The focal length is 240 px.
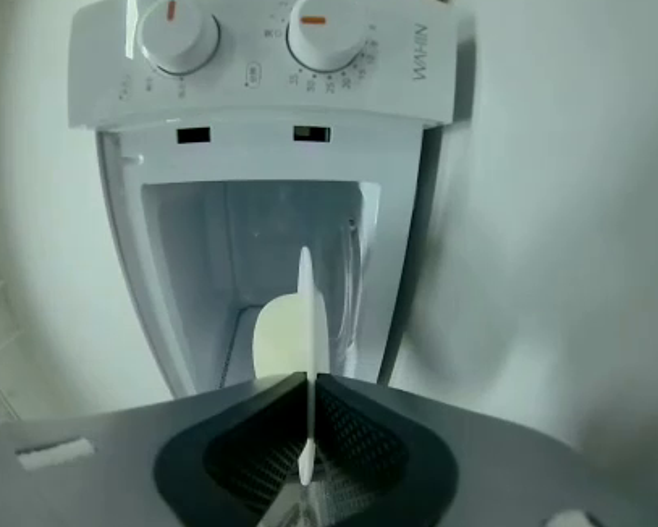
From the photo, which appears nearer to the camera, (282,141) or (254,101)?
(254,101)

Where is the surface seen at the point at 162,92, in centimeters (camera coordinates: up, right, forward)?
(9.5, -9.3, 10.3)

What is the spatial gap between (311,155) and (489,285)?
0.15 metres

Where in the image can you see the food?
[274, 337]

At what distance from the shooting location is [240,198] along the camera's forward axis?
430 millimetres

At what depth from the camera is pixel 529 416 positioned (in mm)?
99

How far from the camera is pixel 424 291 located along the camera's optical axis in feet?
0.70

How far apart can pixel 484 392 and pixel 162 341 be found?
0.899ft

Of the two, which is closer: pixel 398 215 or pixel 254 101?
pixel 254 101

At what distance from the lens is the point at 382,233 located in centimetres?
20.1

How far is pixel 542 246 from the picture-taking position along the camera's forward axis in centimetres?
10.0

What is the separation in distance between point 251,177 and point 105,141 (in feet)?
0.37

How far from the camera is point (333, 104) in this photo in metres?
0.13

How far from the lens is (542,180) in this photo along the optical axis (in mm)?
96

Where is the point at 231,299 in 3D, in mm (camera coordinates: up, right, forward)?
(-74, -196, 472)

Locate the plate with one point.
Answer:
(306, 307)

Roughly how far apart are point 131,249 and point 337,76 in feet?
0.64

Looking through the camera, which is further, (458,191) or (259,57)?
(458,191)

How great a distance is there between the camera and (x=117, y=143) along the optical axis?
0.426 ft
